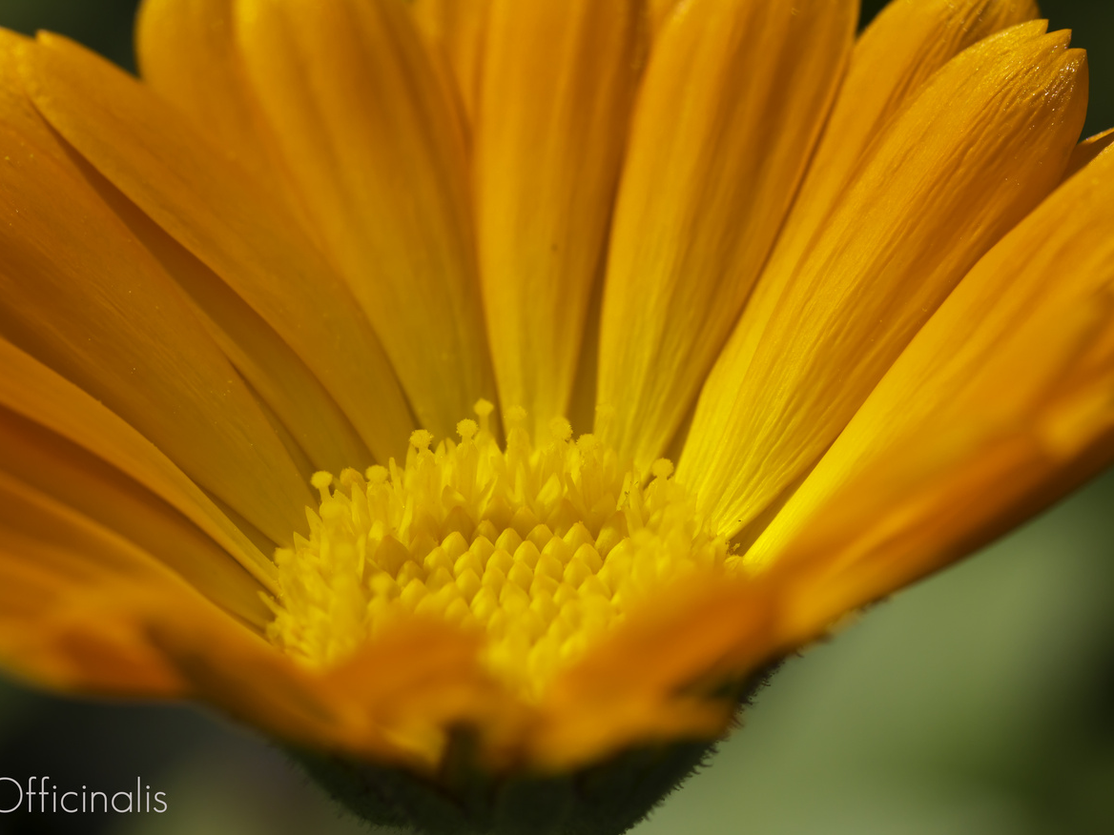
How far does the camera sit from the yellow petal seen at (881, 267) in centimetres? 7.5 centimeters.
Camera distance of pixel (151, 376) in centimetres? 7.9 centimeters.
How far from the yellow petal seen at (881, 267) is pixel (974, 177) in centimetres? 0.5 centimeters.
From where this photo was taken, how far away is pixel (756, 118) in centimetres? 7.7 centimeters.
In the actual world, pixel (756, 118) is how far from pixel (606, 200) in centimetres? 0.8 centimeters.
Please report the distance between the lens and pixel (606, 200). Give it in centimetres. 8.4 centimeters.
camera to pixel (974, 177) distance pls
Give it in centimetres. 7.1 centimeters.
